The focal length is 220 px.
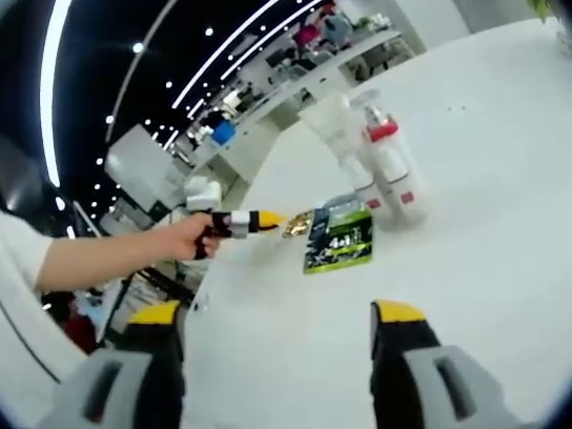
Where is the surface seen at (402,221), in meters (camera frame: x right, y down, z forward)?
(0.160, 0.010, 0.273)

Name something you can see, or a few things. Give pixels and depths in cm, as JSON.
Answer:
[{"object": "gold sachet", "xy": [299, 224], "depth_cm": 44.4}, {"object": "green sachet", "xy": [340, 242], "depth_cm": 33.3}]

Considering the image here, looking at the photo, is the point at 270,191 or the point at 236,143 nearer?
the point at 270,191

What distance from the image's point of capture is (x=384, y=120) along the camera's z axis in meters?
0.213

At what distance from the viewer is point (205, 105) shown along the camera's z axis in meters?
4.401

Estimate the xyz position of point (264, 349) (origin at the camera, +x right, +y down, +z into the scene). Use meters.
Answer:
(-0.029, 0.198, 0.277)

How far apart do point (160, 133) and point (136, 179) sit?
1384mm

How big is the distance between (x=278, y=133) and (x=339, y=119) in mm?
2747

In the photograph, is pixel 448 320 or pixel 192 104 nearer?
pixel 448 320

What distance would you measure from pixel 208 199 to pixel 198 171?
339.5 cm

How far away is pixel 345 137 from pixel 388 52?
3.158 m

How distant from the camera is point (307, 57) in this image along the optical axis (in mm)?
3251

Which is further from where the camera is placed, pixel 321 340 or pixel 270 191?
pixel 270 191

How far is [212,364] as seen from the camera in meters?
0.311

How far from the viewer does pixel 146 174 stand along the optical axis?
3.524 meters

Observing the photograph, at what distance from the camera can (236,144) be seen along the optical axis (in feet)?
8.967

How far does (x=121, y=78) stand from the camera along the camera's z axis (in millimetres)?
2145

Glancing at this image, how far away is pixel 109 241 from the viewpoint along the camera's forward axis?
0.276 metres
